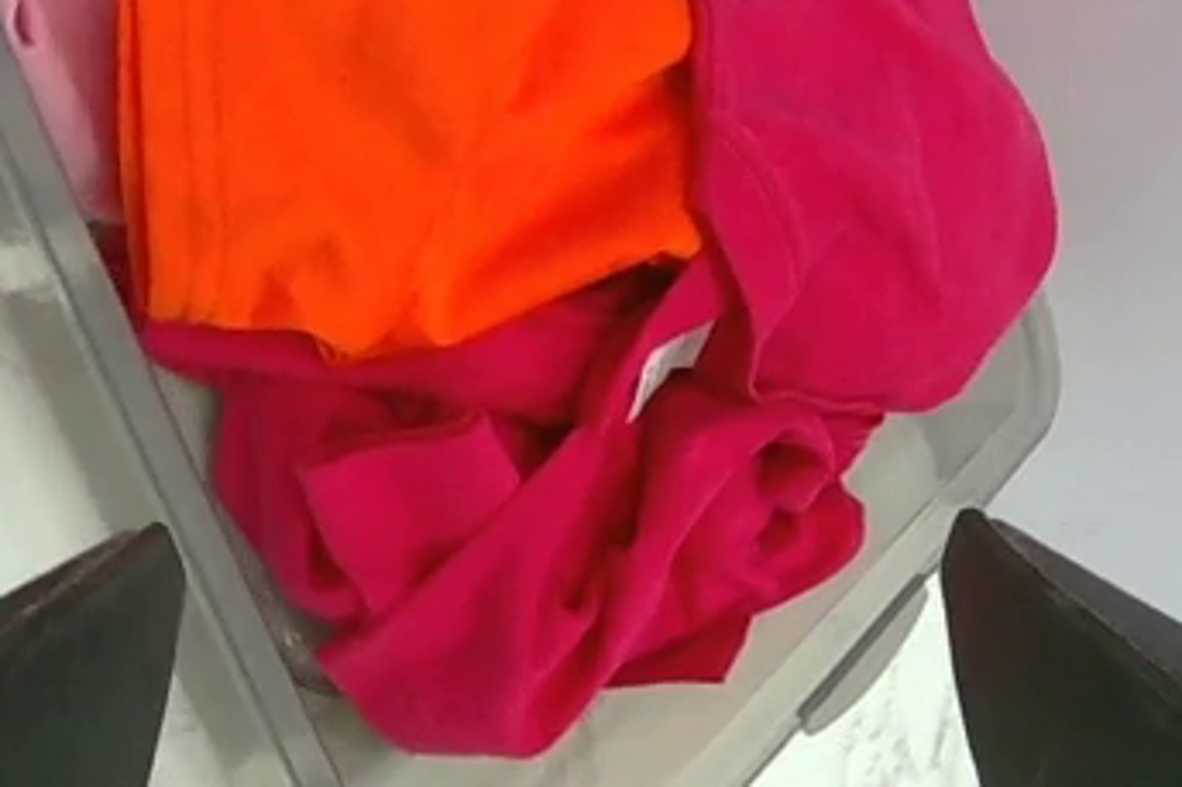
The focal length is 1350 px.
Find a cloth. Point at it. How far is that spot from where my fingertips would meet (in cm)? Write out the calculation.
Where the fingertips would meet: at (557, 563), depth: about 14.9 cm
Cloth: at (403, 115), depth: about 32.8 cm
Ahead = object depth - fingertip depth = 32.8 - 14.9 = 17.9 cm
Right of the fingertips: about -3.9 cm
Down from the fingertips: about -8.7 cm
Total distance = sqrt(ahead^2 + right^2 + down^2) = sqrt(17.9^2 + (-3.9)^2 + (-8.7)^2) = 20.3 cm
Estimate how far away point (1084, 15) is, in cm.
54.5
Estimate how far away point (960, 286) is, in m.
0.440
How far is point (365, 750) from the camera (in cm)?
40.7
